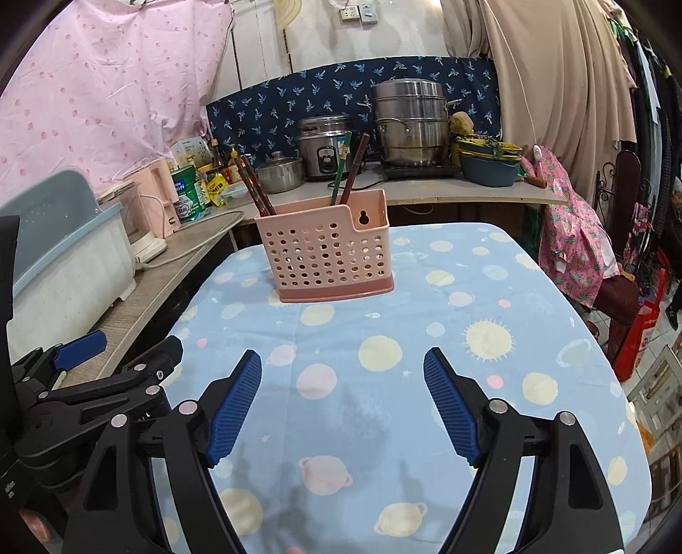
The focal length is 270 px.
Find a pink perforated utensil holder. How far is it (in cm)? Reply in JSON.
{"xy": [325, 252], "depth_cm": 37.0}
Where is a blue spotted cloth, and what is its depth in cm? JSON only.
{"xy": [344, 460], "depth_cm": 20.6}
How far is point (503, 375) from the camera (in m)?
0.243
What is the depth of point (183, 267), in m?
0.467
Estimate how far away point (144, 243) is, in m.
0.549
